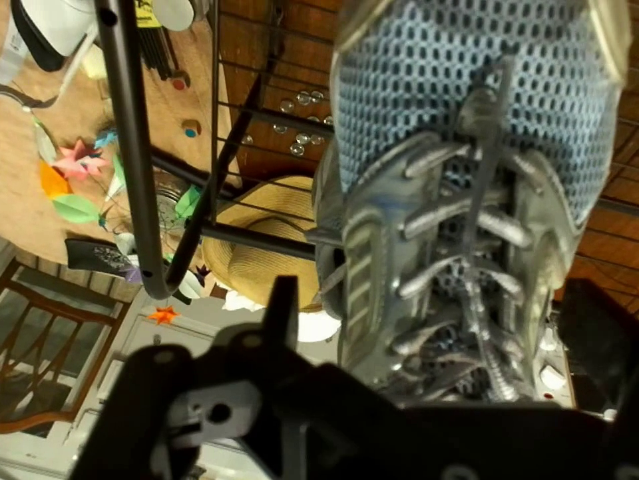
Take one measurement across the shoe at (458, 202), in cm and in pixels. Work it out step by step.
Physical size ≈ 8.5 cm
Edges: (343, 202), (595, 202)
Size in the image = 595 − 343 = 252 px
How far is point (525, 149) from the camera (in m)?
0.15
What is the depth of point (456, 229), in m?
0.15
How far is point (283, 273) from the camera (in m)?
0.81
